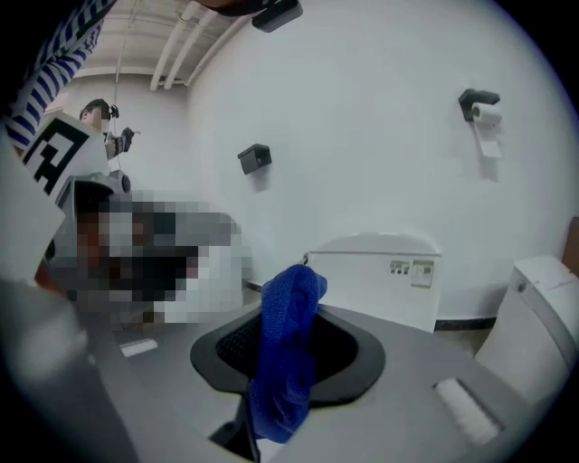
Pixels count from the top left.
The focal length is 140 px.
<question>Depth of point (378, 274) from the viewer, in cm?</question>
<answer>Around 31.7 cm</answer>
<question>For this image, determine the depth of the toilet tank seen at (381, 280). In cm, please.</question>
<answer>Around 31.4 cm</answer>
<question>From this vantage point, how far off is point (403, 151), in cm?</question>
<answer>Around 39.8 cm</answer>
<question>What distance separates point (269, 242) from the camera, in cm?</question>
<answer>Around 94.7 cm</answer>
<question>Q: distance between the toilet tank seen at (381, 280) and point (403, 151), in cm?</question>
<answer>Around 50.0 cm</answer>
<question>What's the camera-distance offset of point (293, 132) beyond point (395, 159), in cm?</question>
<answer>Around 19.1 cm</answer>
<question>Measured from the camera, is point (300, 197) farther than point (205, 206)? Write 1 for yes and 0 for no.</question>
<answer>0</answer>
<question>Say how far point (300, 197) is from point (269, 242). In cm, please.</question>
<answer>Around 40.6 cm</answer>
